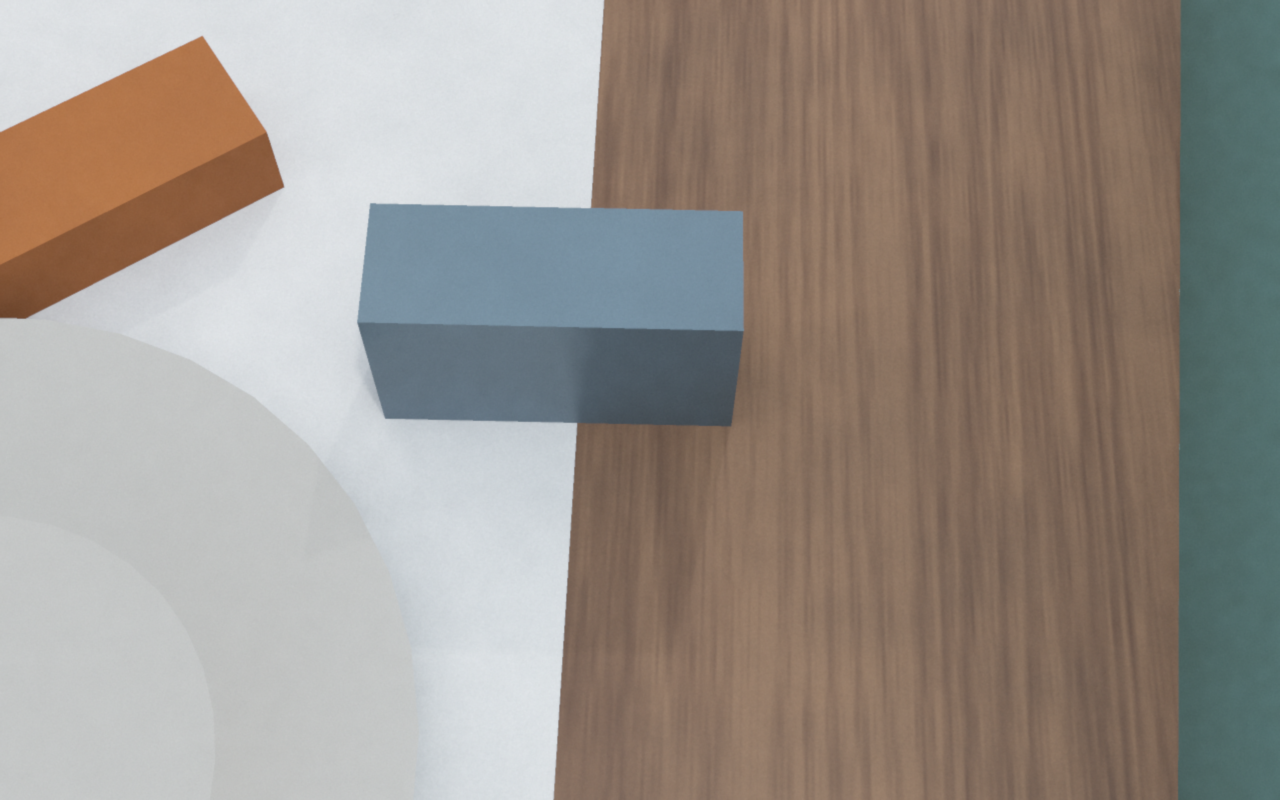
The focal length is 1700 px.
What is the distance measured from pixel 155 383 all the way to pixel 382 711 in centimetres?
10.2

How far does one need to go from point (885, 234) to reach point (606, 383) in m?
0.095

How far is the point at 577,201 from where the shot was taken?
45.6 centimetres

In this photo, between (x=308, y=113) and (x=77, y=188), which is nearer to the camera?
(x=77, y=188)

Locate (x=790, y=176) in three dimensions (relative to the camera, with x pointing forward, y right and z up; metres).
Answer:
(0.460, 0.041, 0.061)

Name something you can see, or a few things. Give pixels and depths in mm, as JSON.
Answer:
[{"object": "block", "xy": [553, 313], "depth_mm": 383}]

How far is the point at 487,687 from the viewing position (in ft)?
1.299

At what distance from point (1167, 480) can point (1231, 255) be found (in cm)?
5.8

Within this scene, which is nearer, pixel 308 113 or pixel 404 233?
pixel 404 233

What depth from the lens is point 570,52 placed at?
1.570ft

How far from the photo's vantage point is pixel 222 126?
1.428 feet

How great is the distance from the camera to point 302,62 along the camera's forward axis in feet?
1.562

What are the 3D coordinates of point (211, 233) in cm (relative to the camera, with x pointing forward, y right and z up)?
(45.1, -11.4, 4.4)

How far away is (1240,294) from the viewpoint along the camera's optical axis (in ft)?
1.277

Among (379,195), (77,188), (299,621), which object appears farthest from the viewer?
(379,195)

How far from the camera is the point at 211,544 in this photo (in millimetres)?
401

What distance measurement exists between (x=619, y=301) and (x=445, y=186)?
94mm

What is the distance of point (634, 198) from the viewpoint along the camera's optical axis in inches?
17.97
